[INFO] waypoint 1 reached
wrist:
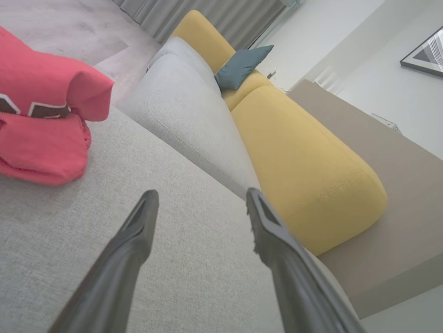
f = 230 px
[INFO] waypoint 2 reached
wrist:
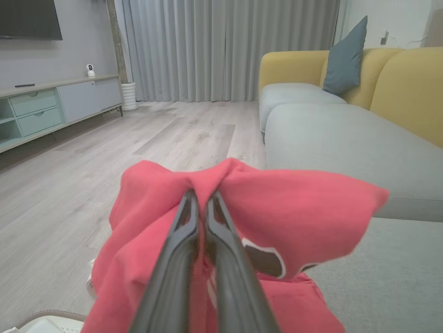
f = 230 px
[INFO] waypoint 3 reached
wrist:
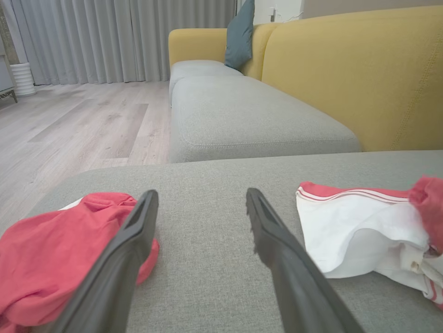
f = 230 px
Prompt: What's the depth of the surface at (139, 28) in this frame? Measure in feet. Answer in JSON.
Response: {"result_ft": 10.3}

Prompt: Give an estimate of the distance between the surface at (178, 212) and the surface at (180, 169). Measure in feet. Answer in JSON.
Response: {"result_ft": 0.4}

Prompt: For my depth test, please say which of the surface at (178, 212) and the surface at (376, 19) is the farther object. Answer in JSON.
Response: {"result": "surface at (376, 19)"}

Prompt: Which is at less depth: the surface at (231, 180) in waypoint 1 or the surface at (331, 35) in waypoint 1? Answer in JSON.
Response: {"result": "surface at (231, 180) in waypoint 1"}

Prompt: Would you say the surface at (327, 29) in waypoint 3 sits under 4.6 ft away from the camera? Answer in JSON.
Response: {"result": true}

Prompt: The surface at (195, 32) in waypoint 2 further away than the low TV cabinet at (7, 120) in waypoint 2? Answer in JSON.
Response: {"result": true}

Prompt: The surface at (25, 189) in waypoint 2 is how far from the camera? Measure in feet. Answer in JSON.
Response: {"result_ft": 4.0}

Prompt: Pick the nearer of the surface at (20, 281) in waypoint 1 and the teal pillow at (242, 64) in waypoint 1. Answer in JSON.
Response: {"result": "surface at (20, 281) in waypoint 1"}

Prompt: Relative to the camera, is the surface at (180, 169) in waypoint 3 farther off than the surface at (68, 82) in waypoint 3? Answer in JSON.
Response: {"result": false}

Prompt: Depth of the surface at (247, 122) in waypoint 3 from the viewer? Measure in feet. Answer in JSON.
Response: {"result_ft": 2.3}

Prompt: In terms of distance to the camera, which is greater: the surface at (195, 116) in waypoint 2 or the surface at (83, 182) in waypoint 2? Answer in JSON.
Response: {"result": "surface at (195, 116) in waypoint 2"}

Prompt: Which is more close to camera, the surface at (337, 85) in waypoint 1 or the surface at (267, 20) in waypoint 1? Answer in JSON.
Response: {"result": "surface at (337, 85) in waypoint 1"}

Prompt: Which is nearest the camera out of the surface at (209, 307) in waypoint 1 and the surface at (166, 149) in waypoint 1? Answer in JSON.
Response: {"result": "surface at (209, 307) in waypoint 1"}

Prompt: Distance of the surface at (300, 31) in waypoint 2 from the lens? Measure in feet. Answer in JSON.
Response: {"result_ft": 10.6}

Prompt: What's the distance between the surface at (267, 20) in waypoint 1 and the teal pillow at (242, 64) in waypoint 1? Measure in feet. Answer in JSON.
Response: {"result_ft": 6.7}

